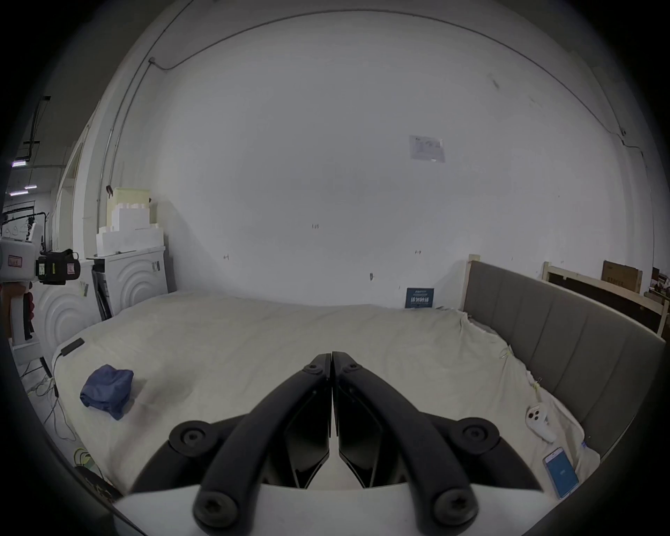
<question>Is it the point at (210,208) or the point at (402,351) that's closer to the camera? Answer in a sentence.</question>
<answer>That's the point at (402,351).</answer>
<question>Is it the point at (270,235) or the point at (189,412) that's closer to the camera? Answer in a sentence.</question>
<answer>That's the point at (189,412).</answer>
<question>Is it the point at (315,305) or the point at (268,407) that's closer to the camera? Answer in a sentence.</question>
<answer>That's the point at (268,407).</answer>
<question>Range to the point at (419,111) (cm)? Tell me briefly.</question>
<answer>About 92.7cm.</answer>
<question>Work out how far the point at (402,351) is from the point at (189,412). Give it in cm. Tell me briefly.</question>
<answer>Around 70.6cm, point to point.</answer>
